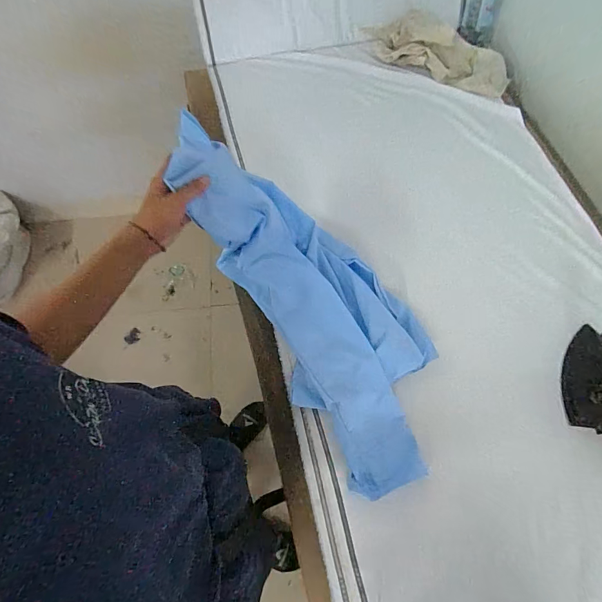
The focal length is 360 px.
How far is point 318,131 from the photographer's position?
114.0cm

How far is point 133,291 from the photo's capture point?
163.5cm

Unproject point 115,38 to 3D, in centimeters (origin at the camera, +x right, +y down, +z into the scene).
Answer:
(-62.9, -88.6, 122.0)

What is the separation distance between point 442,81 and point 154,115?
3.509 feet

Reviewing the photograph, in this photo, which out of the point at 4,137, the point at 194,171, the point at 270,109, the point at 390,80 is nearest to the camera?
the point at 194,171

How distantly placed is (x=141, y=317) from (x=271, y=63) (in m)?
1.14

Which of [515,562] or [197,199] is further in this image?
[515,562]

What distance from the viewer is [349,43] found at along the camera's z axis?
3.525 feet

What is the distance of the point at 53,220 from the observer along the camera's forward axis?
1.76 metres

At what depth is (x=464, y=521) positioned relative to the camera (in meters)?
0.61

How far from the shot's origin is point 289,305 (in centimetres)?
70.2

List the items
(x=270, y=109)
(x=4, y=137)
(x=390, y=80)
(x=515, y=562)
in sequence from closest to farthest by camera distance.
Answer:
(x=515, y=562) < (x=390, y=80) < (x=270, y=109) < (x=4, y=137)

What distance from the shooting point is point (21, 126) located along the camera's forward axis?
1427 millimetres

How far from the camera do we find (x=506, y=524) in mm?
600

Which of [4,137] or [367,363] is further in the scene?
[4,137]

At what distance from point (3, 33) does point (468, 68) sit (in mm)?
1503

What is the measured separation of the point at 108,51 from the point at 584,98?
1.54 metres

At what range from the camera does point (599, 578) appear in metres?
0.57

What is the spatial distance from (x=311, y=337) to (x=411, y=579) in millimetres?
420

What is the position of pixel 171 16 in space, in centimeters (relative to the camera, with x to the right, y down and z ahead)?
(-37.9, -83.4, 105.8)

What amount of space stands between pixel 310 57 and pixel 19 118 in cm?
119.6

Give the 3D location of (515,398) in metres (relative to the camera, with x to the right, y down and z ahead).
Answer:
(0.401, 0.182, 0.675)

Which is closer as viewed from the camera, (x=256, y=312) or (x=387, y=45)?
(x=256, y=312)
